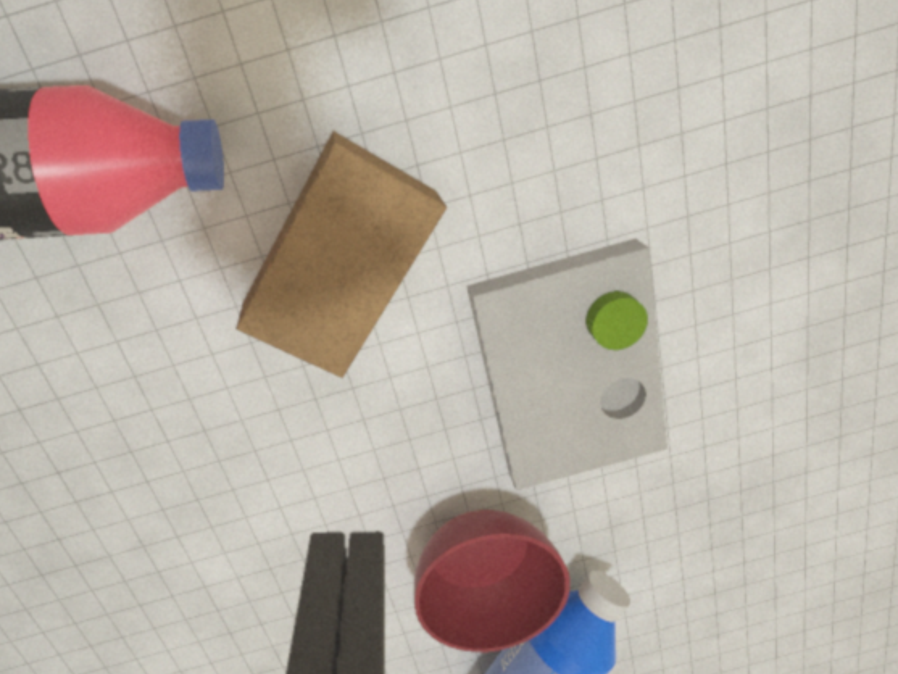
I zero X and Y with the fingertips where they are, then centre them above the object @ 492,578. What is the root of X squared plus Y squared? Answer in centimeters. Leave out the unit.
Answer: 22.3
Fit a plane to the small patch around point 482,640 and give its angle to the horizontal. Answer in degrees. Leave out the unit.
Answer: 83
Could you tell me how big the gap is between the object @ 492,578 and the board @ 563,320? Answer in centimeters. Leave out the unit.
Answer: 1.5
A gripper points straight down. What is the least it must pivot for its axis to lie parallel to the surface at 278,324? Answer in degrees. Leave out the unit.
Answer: 90
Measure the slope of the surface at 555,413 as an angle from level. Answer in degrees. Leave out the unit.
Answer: 0
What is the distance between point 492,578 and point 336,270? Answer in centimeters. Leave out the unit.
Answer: 25.0
